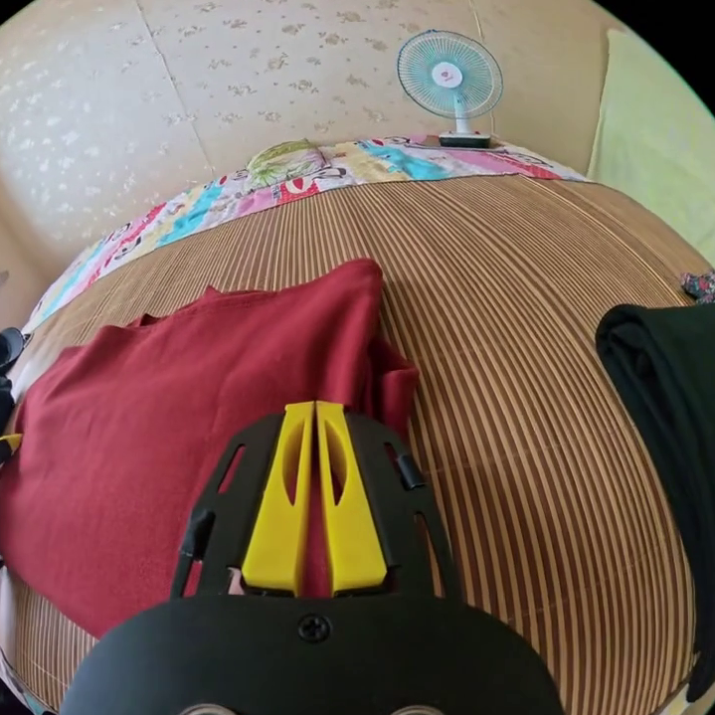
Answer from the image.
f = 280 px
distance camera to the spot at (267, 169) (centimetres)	108.5
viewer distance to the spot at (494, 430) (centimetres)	22.0
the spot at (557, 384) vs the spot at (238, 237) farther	spot at (238, 237)
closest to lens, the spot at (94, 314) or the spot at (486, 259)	spot at (486, 259)
